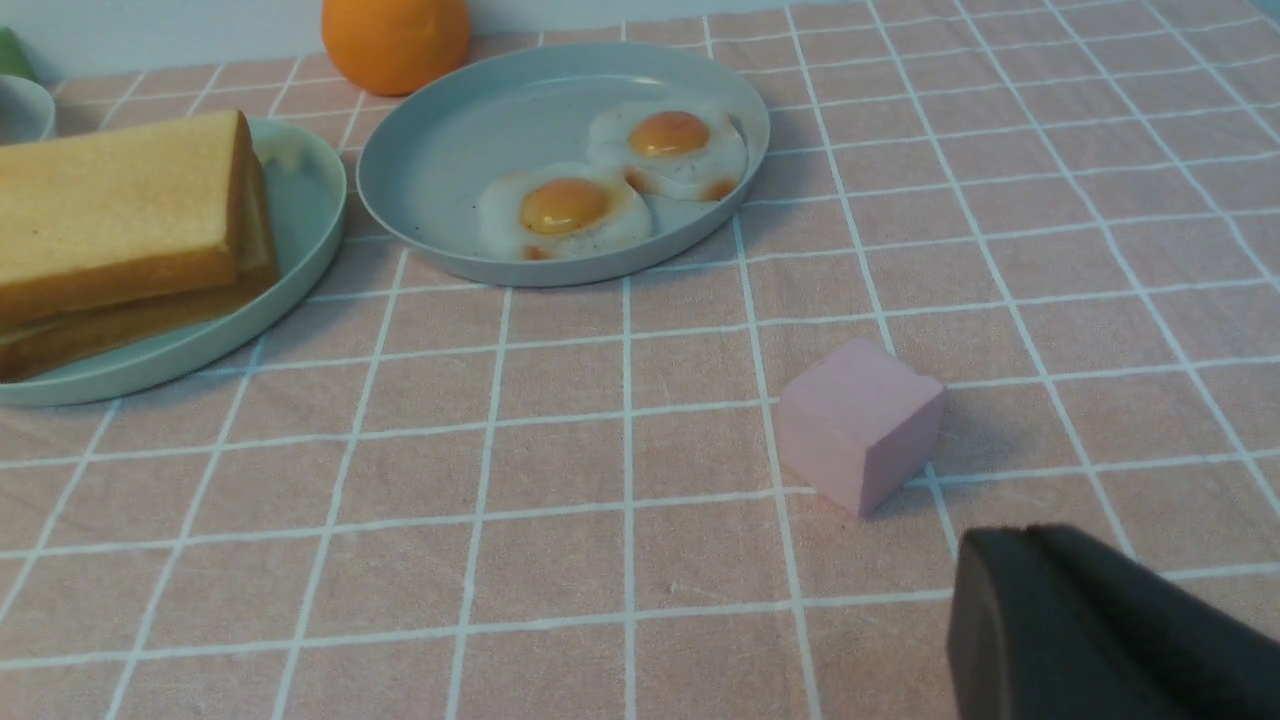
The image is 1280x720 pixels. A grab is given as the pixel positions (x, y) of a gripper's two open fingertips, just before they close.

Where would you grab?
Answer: [[759, 490], [953, 418]]

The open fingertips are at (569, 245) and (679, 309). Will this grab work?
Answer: Yes

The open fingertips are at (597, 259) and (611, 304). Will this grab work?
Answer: Yes

